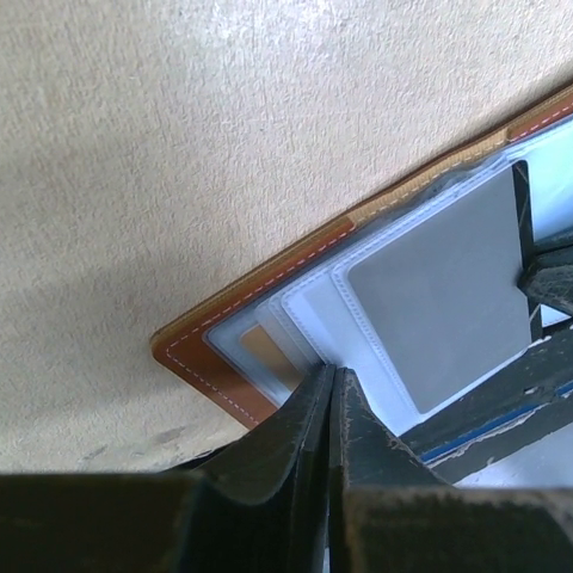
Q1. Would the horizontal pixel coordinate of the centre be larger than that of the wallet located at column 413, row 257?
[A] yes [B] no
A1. B

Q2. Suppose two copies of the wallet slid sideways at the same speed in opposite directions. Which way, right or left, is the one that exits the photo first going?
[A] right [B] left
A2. A

